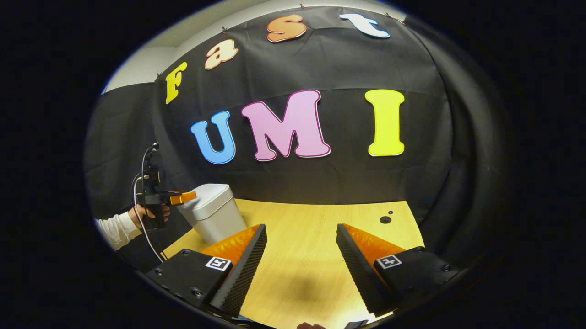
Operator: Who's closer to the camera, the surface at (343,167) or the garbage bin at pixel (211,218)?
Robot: The garbage bin at pixel (211,218).
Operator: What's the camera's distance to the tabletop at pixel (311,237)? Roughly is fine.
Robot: 505 millimeters.
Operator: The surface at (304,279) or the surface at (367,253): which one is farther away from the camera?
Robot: The surface at (304,279).
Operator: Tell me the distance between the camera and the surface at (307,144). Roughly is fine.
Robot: 563 millimeters.
